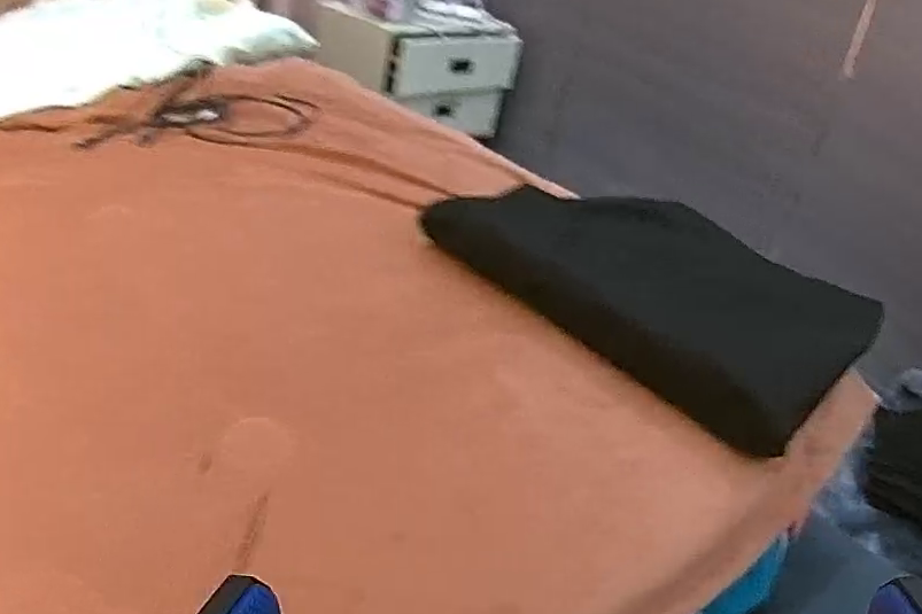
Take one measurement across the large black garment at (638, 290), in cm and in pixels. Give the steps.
True size ≈ 39.1 cm
Edges: (455, 198), (830, 386)
Size in pixels = sqrt((830 - 455)^2 + (386 - 198)^2) = 419 px
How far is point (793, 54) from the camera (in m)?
1.321
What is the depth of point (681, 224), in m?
0.728
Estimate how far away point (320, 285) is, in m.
0.593
